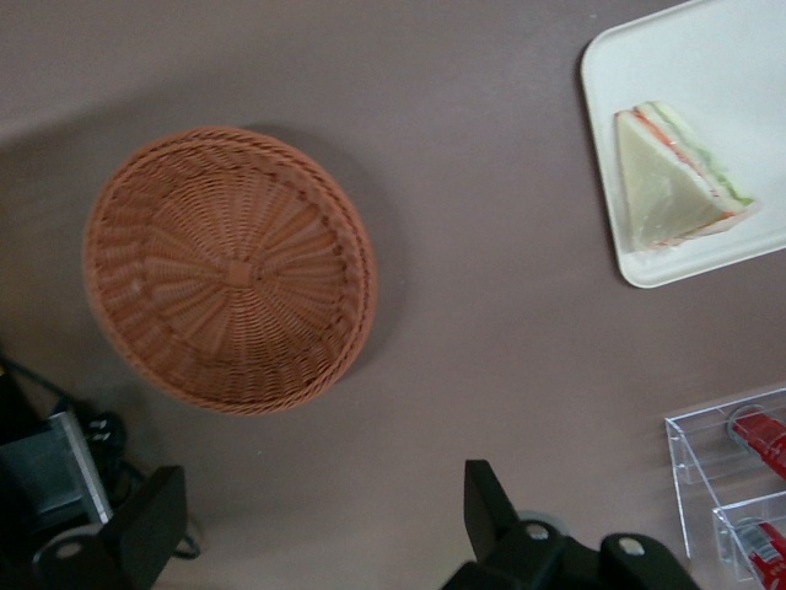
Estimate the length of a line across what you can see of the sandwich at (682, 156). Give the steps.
Actual size ≈ 12.6 cm
Edge pixels: (676, 112), (695, 236)
Size in pixels = sqrt((695 - 676)^2 + (236 - 112)^2) = 125 px
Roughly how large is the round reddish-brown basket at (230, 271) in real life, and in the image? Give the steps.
Actual size ≈ 28.7 cm
Edge pixels: (113, 175), (349, 364)
Size in pixels = sqrt((349 - 113)^2 + (364 - 175)^2) = 302 px
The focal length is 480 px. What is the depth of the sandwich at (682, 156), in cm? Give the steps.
Depth = focal length * actual size / size in pixels = 480 * 12.6 / 125 = 48.4 cm
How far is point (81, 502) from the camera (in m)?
0.544
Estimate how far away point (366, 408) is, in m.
0.574
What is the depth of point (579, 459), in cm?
59.3
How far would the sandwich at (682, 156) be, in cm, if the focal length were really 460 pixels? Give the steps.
Depth = focal length * actual size / size in pixels = 460 * 12.6 / 125 = 46.4 cm
